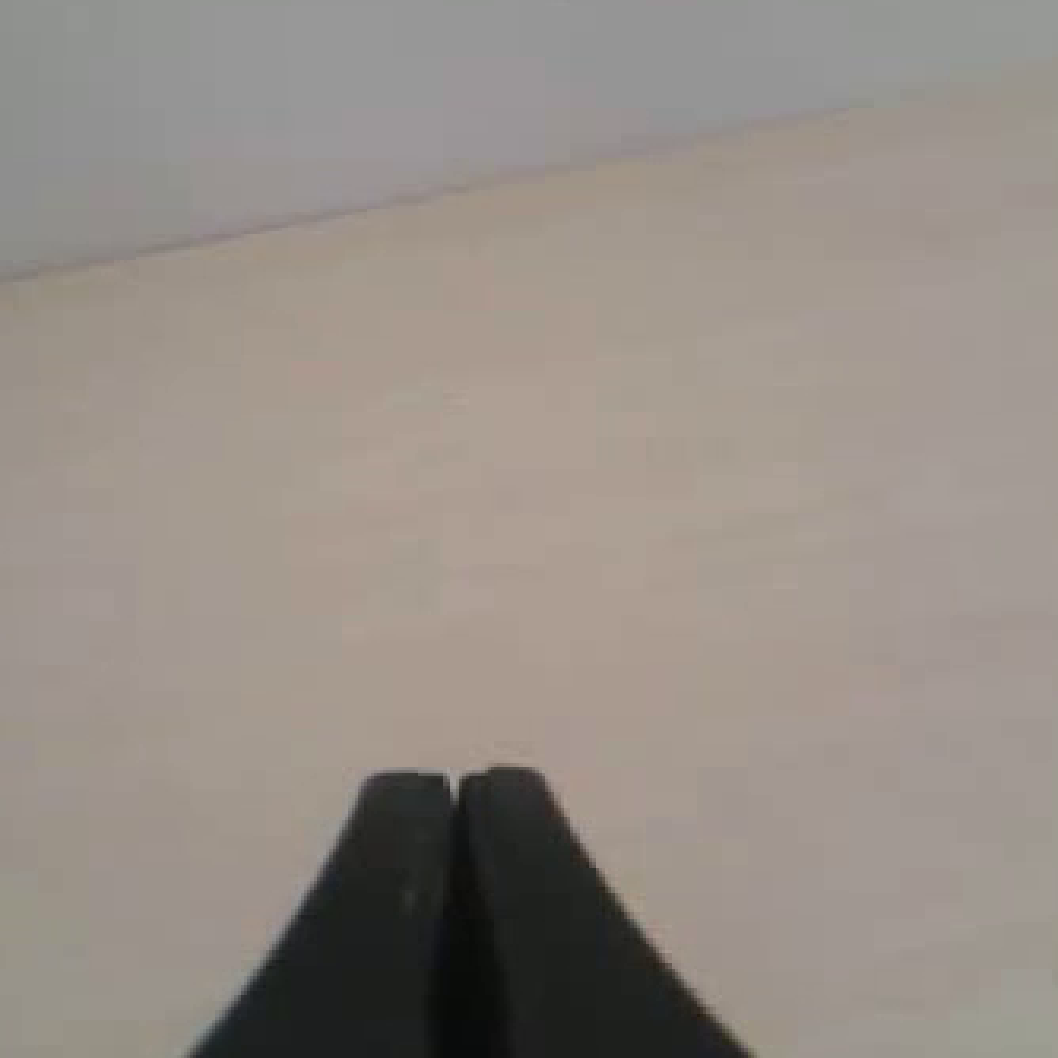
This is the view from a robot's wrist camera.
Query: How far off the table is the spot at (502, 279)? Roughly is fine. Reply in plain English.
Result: It's 0 mm up.
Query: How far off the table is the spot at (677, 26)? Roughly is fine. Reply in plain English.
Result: It's 51 mm up.
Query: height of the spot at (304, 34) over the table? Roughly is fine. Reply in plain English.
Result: Its height is 79 mm.
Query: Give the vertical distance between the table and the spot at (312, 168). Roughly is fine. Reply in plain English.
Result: Its height is 23 mm.
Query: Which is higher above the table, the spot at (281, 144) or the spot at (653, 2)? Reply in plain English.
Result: It's the spot at (653, 2).
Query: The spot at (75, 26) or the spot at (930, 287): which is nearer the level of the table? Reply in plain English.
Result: The spot at (930, 287) is lower.
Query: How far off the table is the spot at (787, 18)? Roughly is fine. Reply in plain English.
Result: Its height is 44 mm.
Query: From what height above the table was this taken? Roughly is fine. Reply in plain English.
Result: It's 270 mm up.
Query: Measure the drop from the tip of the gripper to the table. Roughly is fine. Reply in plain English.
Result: The tips are 176 mm up.
